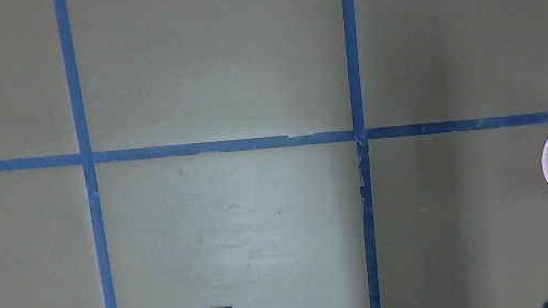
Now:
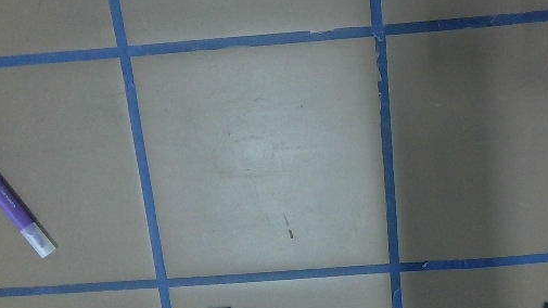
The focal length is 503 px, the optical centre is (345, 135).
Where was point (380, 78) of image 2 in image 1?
[362, 183]
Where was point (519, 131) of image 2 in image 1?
[509, 236]
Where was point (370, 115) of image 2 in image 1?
[352, 221]
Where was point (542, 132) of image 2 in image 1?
[532, 237]
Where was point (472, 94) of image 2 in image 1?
[459, 199]
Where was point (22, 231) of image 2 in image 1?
out of view
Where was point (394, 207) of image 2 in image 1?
out of view
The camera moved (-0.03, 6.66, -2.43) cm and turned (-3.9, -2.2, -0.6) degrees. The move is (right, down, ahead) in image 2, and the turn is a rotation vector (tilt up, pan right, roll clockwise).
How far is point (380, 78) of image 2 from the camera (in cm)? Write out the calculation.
In image 1: (362, 183)
Lens distortion: small
Corrected for the turn = (362, 183) rotated by (3.9, 2.2, 0.6) degrees = (381, 149)
Disparity in y = 149 - 78 = 71 px
Pixels from centre = 149 - 135 = 14 px
Depth = (focal length × move down - pixels from centre × move ahead) / disparity = (503 × 6.66 - 14 × (-2.43)) / 71 = (3349.98 - (-34.02)) / 71 = 3384 / 71 = 47.7 cm
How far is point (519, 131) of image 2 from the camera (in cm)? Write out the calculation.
In image 1: (509, 236)
Lens distortion: small
Corrected for the turn = (509, 236) rotated by (3.9, 2.2, 0.6) degrees = (528, 204)
Disparity in y = 204 - 131 = 73 px
Pixels from centre = 204 - 135 = 69 px
Depth = (focal length × move down - pixels from centre × move ahead) / disparity = (503 × 6.66 - 69 × (-2.43)) / 73 = (3349.98 - (-167.67)) / 73 = 3517.65 / 73 = 48.2 cm
